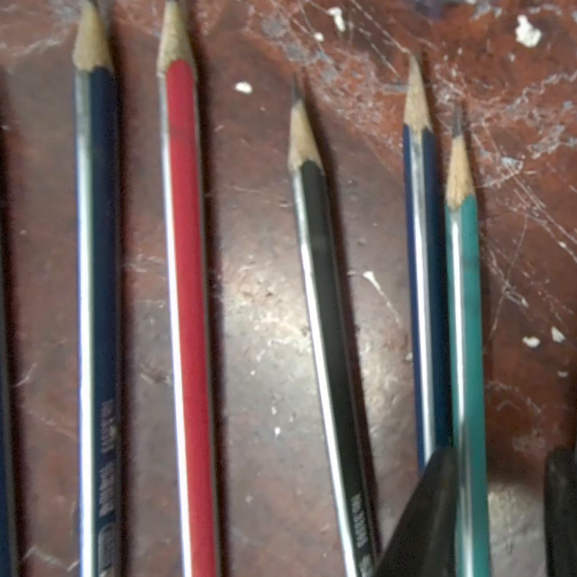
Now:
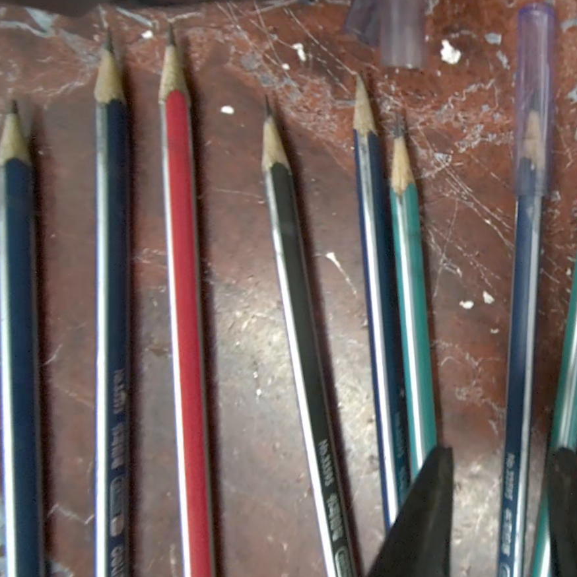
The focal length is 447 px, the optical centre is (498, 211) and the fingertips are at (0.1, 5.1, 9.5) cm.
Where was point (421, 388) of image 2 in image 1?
[473, 438]
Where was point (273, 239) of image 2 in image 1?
[301, 253]
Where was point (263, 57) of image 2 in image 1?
[291, 23]
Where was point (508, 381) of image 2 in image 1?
out of view
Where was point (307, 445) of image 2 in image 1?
[336, 494]
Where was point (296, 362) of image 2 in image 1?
[324, 399]
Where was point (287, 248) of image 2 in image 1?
[318, 266]
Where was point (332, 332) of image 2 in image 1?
[368, 365]
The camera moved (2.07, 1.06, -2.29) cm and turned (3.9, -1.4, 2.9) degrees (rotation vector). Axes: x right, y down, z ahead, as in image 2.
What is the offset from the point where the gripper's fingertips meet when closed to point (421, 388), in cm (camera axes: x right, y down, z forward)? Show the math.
Match in image 1: (473, 438)
Lens distortion: small
Corrected for the turn = (473, 438) rotated by (-3.9, 1.4, -2.9) degrees = (496, 478)
Disparity in y = 478 - 388 = 90 px
Pixels from centre = 478 - 211 = 267 px
Depth = (focal length * move down - pixels from centre * move ahead) / disparity = (447 * 1.06 - 267 * (-2.29)) / 90 = (473.82 - (-611.43)) / 90 = 1085.25 / 90 = 12.1 cm
Right of the camera: about -2.1 cm
Down from the camera: about 4.4 cm
Offset = (right, down, depth) - fingertips = (-2.1, 4.4, 12.1) - (0.1, 5.1, 9.5) = (-2.2, -0.7, 2.6) cm
Is that point where the fingertips would close? no
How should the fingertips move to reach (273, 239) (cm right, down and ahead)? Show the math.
Match in image 1: (301, 253)
Lens distortion: small
Corrected for the turn = (301, 253) rotated by (-3.9, 1.4, -2.9) degrees = (315, 293)
Disparity in y = 293 - 239 = 54 px
Pixels from centre = 293 - 211 = 82 px
Depth = (focal length * move down - pixels from centre * move ahead) / disparity = (447 * 1.06 - 82 * (-2.29)) / 54 = (473.82 - (-187.78)) / 54 = 661.6 / 54 = 12.3 cm
Right of the camera = (x - centre x) * depth / focal length = (273 - 498) * 12.3 / 447 = -6.2 cm
Down from the camera = (y - centre y) * depth / focal length = (239 - 211) * 12.3 / 447 = 0.8 cm
Offset = (right, down, depth) - fingertips = (-6.2, 0.8, 12.3) - (0.1, 5.1, 9.5) = (-6.3, -4.3, 2.8) cm
Is that point where the fingertips would close? no
